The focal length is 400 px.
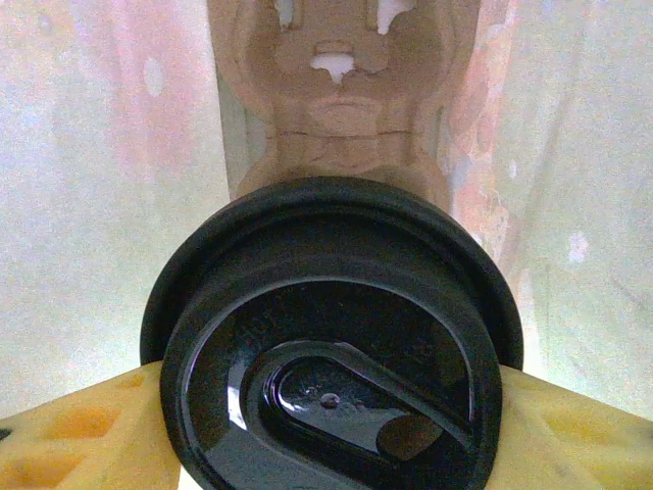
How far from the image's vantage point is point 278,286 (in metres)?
0.072

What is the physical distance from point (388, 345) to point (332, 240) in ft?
0.079

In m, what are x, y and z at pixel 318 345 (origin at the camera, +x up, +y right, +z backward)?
(-0.020, -0.001, -0.080)

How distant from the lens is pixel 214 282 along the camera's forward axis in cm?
7.7

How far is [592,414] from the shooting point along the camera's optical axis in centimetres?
7.1

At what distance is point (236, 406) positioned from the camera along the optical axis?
84 millimetres

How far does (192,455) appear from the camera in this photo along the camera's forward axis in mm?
83

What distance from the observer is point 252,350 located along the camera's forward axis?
3.22 inches

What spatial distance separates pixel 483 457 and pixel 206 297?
64mm

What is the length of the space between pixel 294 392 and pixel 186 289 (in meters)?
0.033

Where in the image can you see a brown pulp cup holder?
[342,97]

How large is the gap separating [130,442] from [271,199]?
0.166 ft

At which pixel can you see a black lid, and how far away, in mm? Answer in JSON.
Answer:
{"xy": [332, 352], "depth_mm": 80}

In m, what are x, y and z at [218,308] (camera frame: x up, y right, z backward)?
(-0.012, -0.019, -0.073)

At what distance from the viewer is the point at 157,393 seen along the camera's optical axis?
80 millimetres

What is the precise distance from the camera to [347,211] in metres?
0.083
